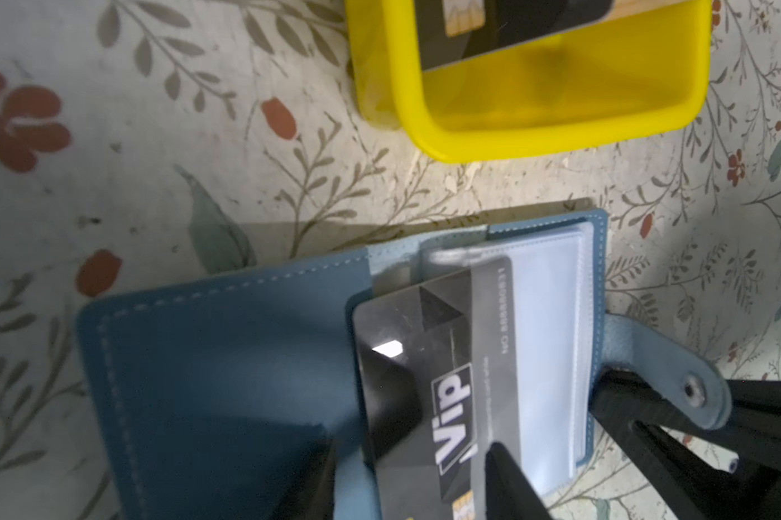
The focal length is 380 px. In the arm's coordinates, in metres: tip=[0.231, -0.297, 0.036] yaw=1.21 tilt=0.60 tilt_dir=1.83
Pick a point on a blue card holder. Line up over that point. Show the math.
Blue card holder: pixel (219, 361)
Where the gripper would land: (387, 440)
Error right in the image: about -0.041 m
Error up in the image: about 0.029 m
Image right, in the arm's axes = (cos(yaw), sin(yaw)) = (cos(1.21), sin(1.21)) = (0.353, 0.936)
Image up, in the arm's axes = (-sin(yaw), cos(yaw)) = (-0.936, 0.353)
Move = error right * image right + error up * image up = -0.041 * (0.353, 0.936) + 0.029 * (-0.936, 0.353) = (-0.042, -0.028) m
Goal = tip + move = (0.231, -0.297) + (-0.042, -0.028) = (0.189, -0.325) m
Distance to move = sqrt((-0.042)^2 + (-0.028)^2) = 0.050 m
Lined up already (within 0.02 m)? 0.050 >= 0.02, so no
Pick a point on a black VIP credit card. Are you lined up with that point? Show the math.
Black VIP credit card: pixel (435, 333)
Where the gripper would land: (387, 440)
Error right in the image: about 0.014 m
Error up in the image: about 0.027 m
Image right, in the arm's axes = (cos(yaw), sin(yaw)) = (cos(1.21), sin(1.21)) = (0.353, 0.936)
Image up, in the arm's axes = (-sin(yaw), cos(yaw)) = (-0.936, 0.353)
Move = error right * image right + error up * image up = 0.014 * (0.353, 0.936) + 0.027 * (-0.936, 0.353) = (-0.020, 0.023) m
Goal = tip + move = (0.231, -0.297) + (-0.020, 0.023) = (0.211, -0.274) m
Distance to move = sqrt((-0.020)^2 + 0.023^2) = 0.030 m
Lined up (within 0.02 m)? 0.030 >= 0.02, so no
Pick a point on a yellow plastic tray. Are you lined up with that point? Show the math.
Yellow plastic tray: pixel (603, 82)
Where the gripper would land: (387, 440)
Error right in the image: about 0.070 m
Error up in the image: about 0.096 m
Image right, in the arm's axes = (cos(yaw), sin(yaw)) = (cos(1.21), sin(1.21)) = (0.353, 0.936)
Image up, in the arm's axes = (-sin(yaw), cos(yaw)) = (-0.936, 0.353)
Move = error right * image right + error up * image up = 0.070 * (0.353, 0.936) + 0.096 * (-0.936, 0.353) = (-0.065, 0.099) m
Goal = tip + move = (0.231, -0.297) + (-0.065, 0.099) = (0.166, -0.198) m
Distance to move = sqrt((-0.065)^2 + 0.099^2) = 0.118 m
Lined up (within 0.02 m)? 0.118 >= 0.02, so no
